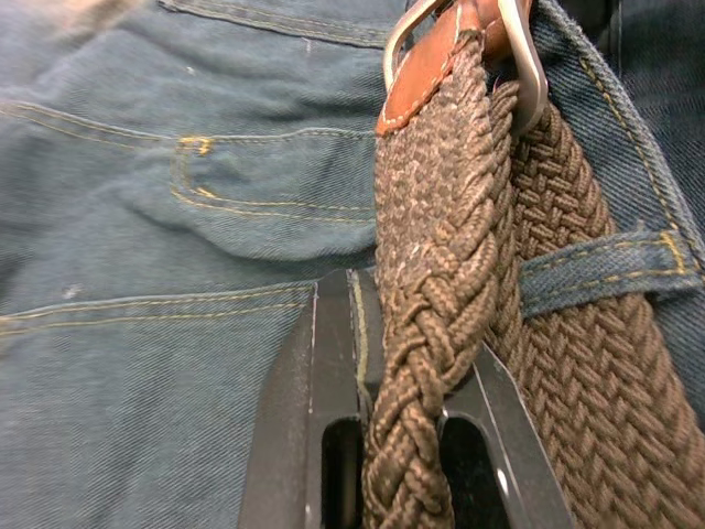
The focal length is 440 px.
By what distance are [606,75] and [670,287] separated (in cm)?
4.6

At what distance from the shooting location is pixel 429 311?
2.46 inches

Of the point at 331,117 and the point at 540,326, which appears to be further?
the point at 331,117

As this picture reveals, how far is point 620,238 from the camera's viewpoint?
0.086 meters

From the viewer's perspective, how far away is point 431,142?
3.28 inches

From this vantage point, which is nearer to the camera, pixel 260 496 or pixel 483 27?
pixel 260 496

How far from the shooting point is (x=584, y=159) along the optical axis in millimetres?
90

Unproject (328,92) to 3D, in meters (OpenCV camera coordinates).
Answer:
(-0.009, -0.068, 0.173)

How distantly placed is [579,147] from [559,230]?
19 millimetres

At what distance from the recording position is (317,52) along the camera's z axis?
19.7 cm

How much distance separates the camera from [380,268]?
0.260 feet

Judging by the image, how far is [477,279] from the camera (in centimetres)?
6.3

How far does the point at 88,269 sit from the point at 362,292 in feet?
0.466

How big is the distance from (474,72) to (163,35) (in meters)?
0.221

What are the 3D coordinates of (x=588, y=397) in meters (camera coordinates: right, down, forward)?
(0.044, 0.025, 0.080)

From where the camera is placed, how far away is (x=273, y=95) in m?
0.187

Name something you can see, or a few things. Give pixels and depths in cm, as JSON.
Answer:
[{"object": "brown woven strap", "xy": [424, 321], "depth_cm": 6.1}, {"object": "silver buckle", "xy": [528, 62], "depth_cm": 8.1}]

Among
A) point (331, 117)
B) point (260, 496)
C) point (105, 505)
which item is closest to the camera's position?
point (260, 496)
